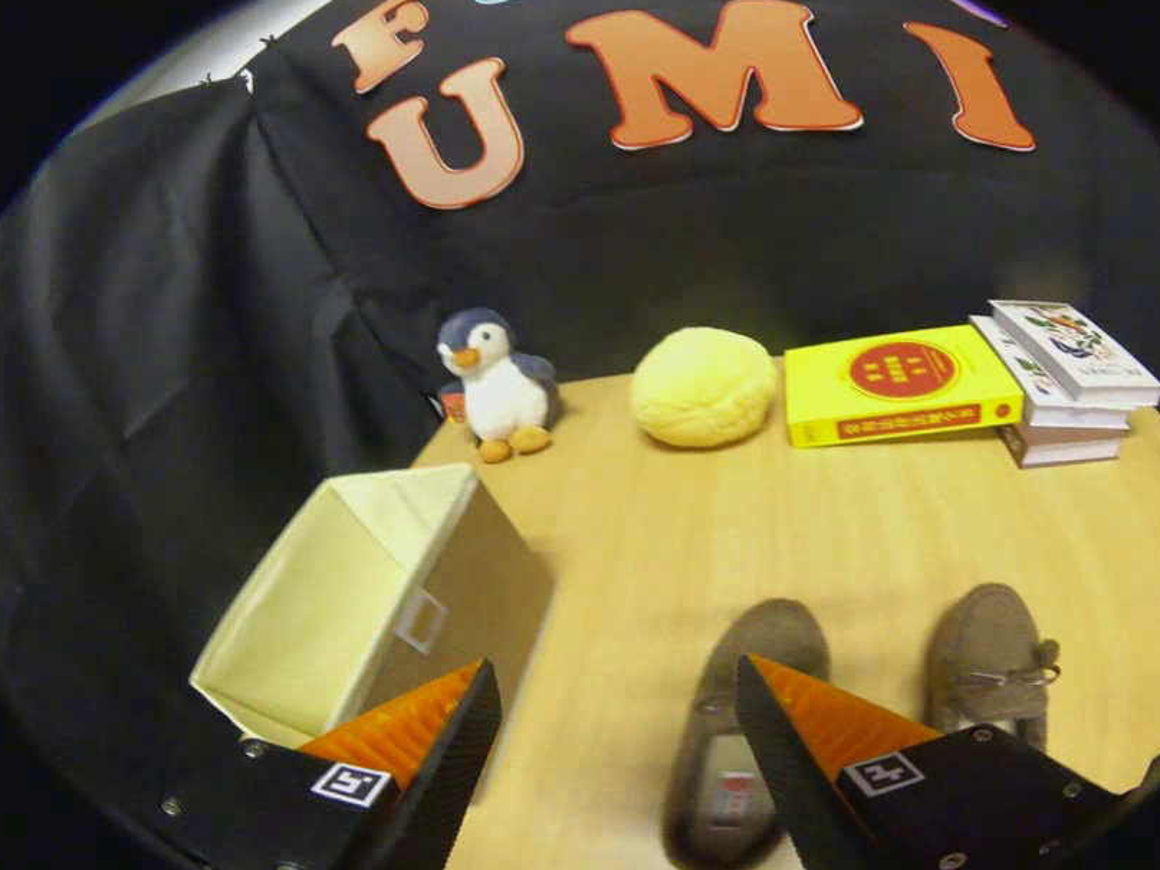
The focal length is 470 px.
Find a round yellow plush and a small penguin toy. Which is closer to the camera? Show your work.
Round yellow plush: pixel (700, 390), depth ~ 48.2 cm
Small penguin toy: pixel (509, 380), depth ~ 60.0 cm
Depths: 48.2 < 60.0
Closer: round yellow plush
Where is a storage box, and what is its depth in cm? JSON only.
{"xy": [459, 591], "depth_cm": 29.8}
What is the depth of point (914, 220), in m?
0.463
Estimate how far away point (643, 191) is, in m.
0.572
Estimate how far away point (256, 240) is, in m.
0.647
